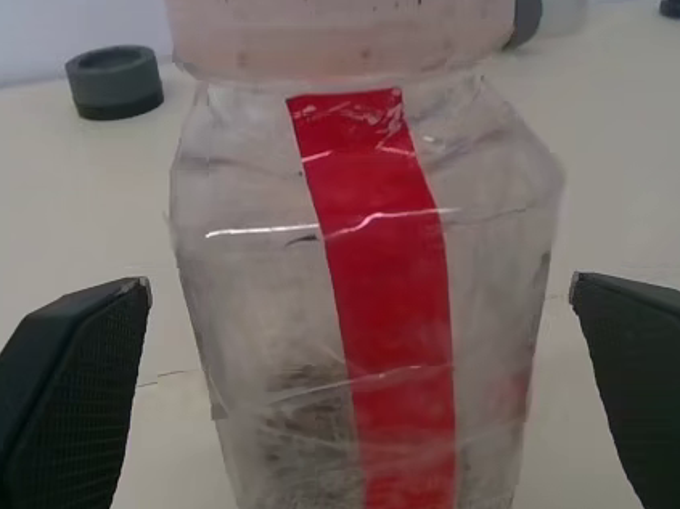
[request] How much distance separates the camera from pixel (595,331)?
[reply] Maybe 94 mm.
[request] How much distance separates the camera from pixel (47,394)?
[reply] Maybe 64 mm.
[request] How much distance separates the camera from pixel (86,111)?
[reply] Maybe 450 mm.
[request] How much distance separates the camera from the red strip at (383,341)?
[reply] Maybe 78 mm.
[request] How much distance separates the camera from pixel (47,413)?
[reply] Maybe 63 mm.
[request] How much distance separates the camera from pixel (266,508)?
[reply] Maybe 96 mm.
[request] What is the depth value of pixel (12,419)?
[reply] The camera is 60 mm from pixel (12,419).
[request] Need depth of pixel (393,187) from the camera.
[reply] The camera is 74 mm from pixel (393,187).
